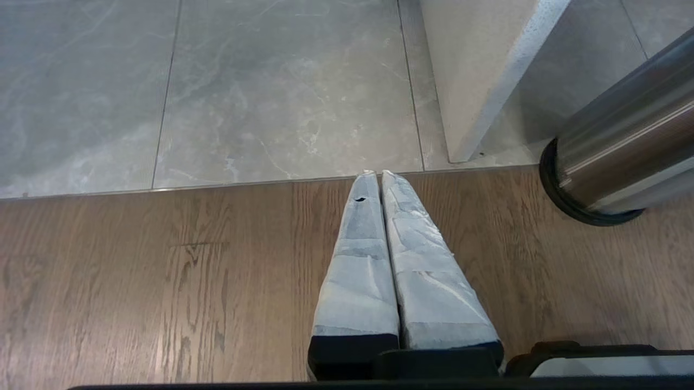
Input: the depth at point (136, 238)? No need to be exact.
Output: Looks like 75 centimetres.
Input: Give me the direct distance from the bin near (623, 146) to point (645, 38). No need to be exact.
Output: About 59 centimetres apart.
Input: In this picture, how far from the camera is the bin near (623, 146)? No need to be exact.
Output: That's 58 centimetres.
